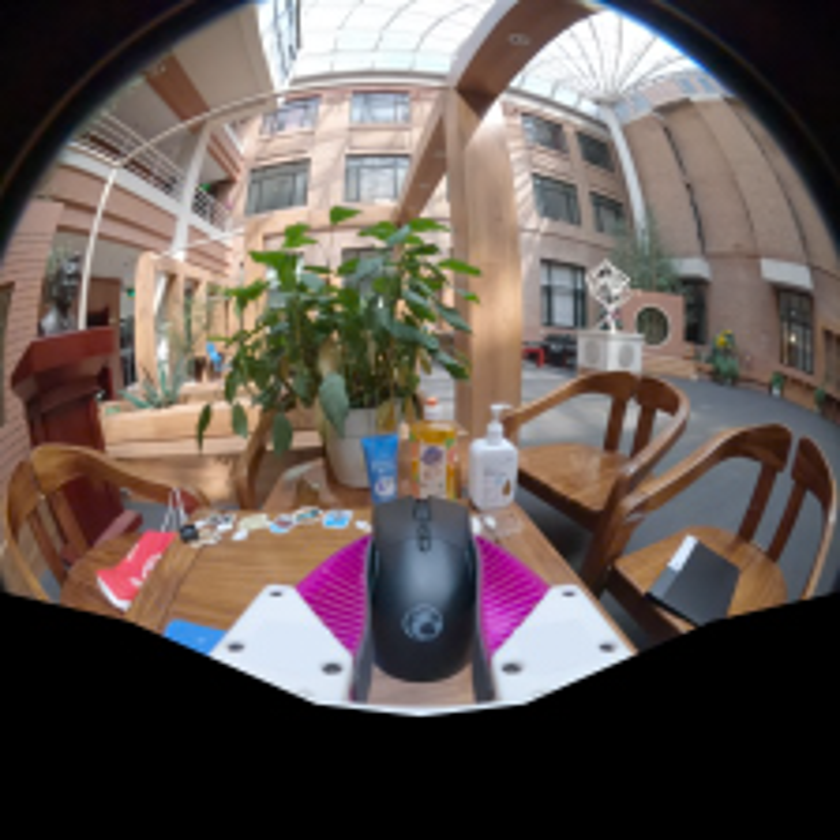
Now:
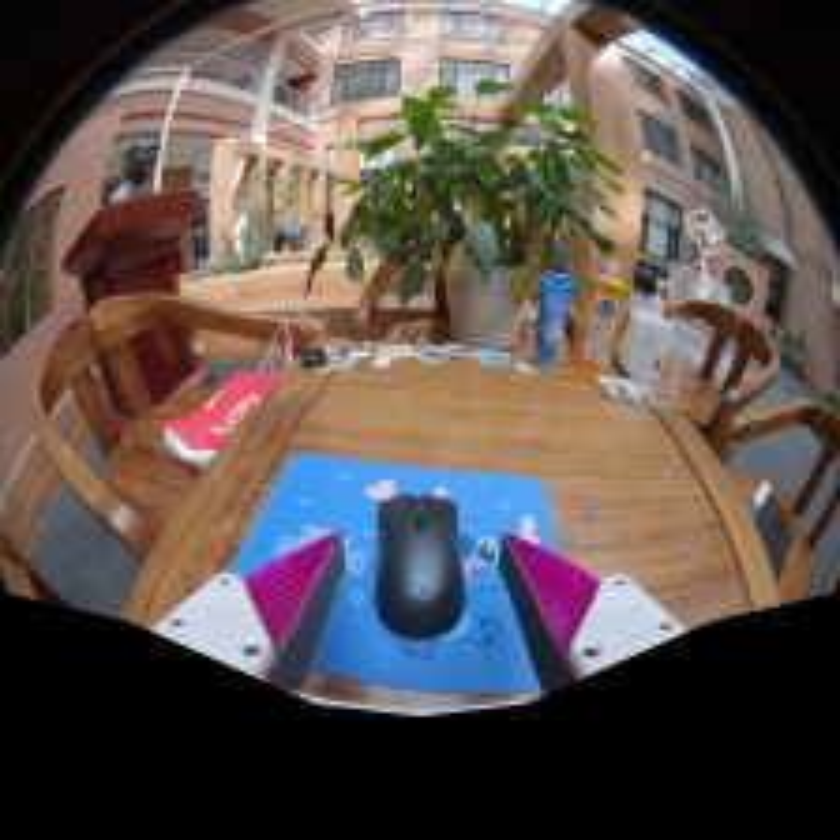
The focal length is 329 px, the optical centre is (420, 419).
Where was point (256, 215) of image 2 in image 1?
[175, 341]
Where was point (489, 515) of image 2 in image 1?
hidden
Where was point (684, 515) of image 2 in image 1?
hidden
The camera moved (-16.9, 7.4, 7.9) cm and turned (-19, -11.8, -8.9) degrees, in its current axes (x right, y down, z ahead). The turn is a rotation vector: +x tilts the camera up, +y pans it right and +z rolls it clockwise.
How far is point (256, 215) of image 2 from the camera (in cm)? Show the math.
In image 1: (175, 341)
Lens distortion: too large to triangulate
Depth ≈ 439.6 cm
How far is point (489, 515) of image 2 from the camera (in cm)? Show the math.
In image 1: hidden, so can't triangulate
Depth ≈ 27.5 cm
